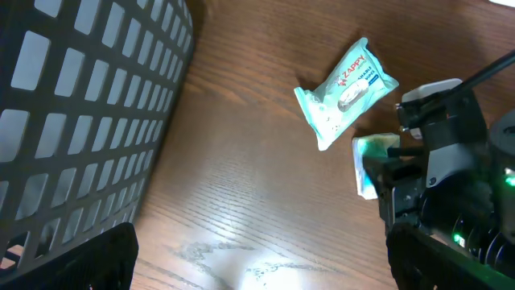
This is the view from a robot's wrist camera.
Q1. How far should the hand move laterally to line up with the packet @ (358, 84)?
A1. 0.112 meters to the right

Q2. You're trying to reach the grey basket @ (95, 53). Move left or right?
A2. Left

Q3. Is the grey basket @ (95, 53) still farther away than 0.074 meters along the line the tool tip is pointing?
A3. Yes

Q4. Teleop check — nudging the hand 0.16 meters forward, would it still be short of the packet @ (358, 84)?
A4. Yes

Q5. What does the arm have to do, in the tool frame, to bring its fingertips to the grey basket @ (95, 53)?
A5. 0.100 meters to the left, 0.053 meters up and 0.095 meters forward

